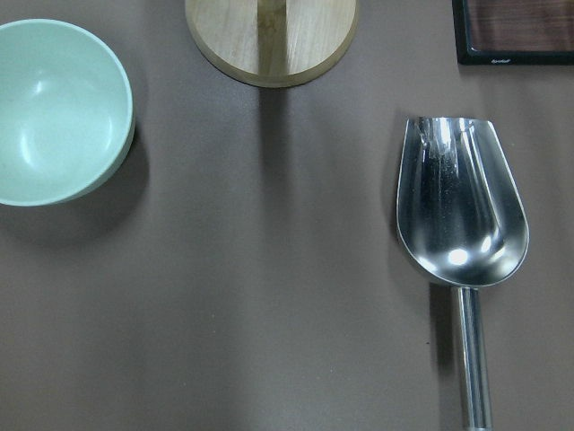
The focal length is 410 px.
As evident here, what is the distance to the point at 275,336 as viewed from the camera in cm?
32.4

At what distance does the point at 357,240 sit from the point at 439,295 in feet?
0.260

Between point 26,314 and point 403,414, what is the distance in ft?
0.984

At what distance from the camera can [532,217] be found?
0.348 meters

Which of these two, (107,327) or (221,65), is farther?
(221,65)

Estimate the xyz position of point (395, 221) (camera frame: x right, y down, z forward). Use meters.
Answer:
(0.089, 0.006, 0.342)

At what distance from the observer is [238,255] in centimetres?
33.2

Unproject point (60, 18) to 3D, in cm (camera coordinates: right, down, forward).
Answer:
(-19.5, -16.8, 35.5)

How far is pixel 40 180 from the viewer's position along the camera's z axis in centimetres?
31.9

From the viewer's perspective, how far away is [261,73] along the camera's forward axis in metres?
0.345

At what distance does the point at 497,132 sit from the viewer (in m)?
0.357

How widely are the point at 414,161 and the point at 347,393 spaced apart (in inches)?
7.48

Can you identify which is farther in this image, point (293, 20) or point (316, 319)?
point (293, 20)

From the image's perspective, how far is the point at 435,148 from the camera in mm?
338

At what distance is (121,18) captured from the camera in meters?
0.357

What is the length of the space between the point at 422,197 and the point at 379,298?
87mm

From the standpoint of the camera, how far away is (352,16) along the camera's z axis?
35.6 centimetres

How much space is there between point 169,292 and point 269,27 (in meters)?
0.233

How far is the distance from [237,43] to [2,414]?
0.340m

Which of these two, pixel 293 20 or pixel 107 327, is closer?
pixel 107 327

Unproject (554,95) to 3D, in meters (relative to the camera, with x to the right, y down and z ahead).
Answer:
(0.235, -0.105, 0.365)
